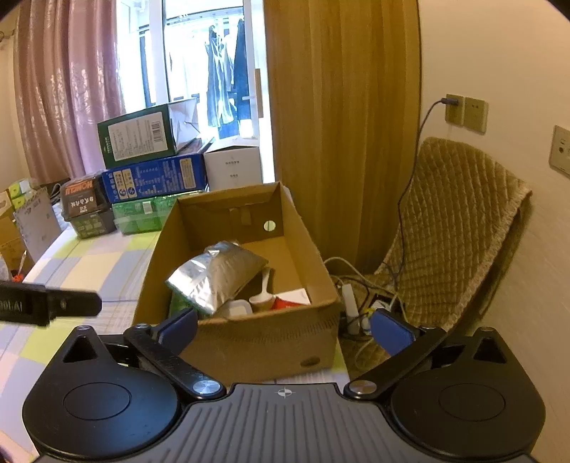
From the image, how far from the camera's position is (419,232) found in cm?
75.7

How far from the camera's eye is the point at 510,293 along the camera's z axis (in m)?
0.47

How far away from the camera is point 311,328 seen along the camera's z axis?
0.862ft

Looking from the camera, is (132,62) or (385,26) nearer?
(385,26)

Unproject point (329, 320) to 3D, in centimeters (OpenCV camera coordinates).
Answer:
(4.6, 7.4, 26.0)

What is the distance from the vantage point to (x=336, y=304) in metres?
0.25

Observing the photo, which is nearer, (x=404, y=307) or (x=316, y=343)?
(x=316, y=343)

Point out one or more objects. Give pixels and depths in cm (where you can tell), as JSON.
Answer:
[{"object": "white spoon", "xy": [265, 285], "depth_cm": 43.0}, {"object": "quilted chair", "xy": [456, 228], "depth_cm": 58.5}, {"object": "power strip", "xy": [351, 296], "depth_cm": 78.0}, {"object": "red packet", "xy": [285, 303]}, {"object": "open cardboard box", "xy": [303, 249]}, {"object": "silver foil pouch", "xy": [217, 274], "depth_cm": 35.5}]

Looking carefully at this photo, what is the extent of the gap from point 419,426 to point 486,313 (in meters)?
0.75

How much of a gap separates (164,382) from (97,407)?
19mm

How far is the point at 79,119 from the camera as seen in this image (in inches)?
46.58

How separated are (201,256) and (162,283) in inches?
2.71

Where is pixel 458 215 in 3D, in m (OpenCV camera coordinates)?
(0.447, -0.080, 0.576)

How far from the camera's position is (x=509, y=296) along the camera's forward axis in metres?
0.47

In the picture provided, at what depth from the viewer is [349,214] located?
92.8 cm

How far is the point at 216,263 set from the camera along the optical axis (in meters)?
0.37

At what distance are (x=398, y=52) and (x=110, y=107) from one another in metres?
1.57

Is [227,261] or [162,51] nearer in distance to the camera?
[227,261]
